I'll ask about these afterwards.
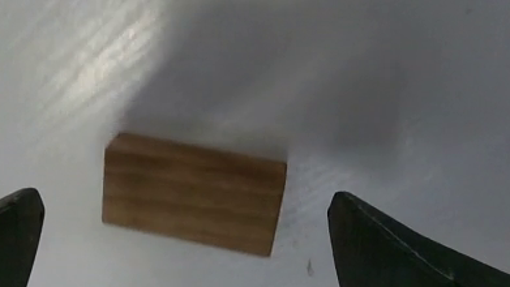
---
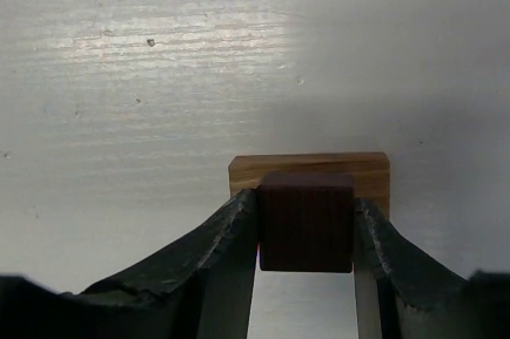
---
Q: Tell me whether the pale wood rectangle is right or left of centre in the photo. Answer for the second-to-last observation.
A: Left
